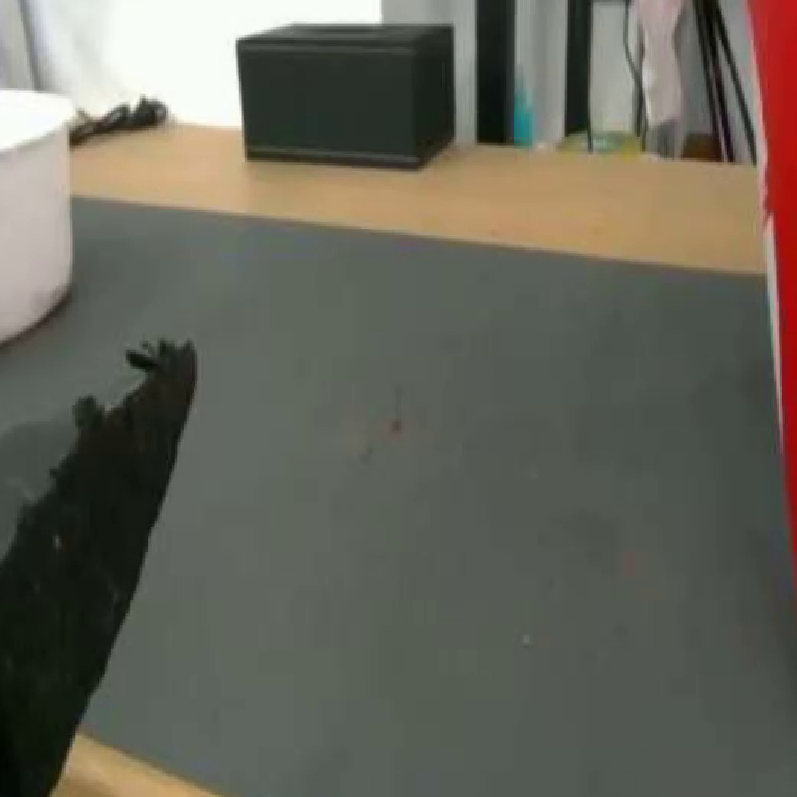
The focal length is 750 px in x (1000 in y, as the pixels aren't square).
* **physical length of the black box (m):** 0.226
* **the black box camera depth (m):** 0.748
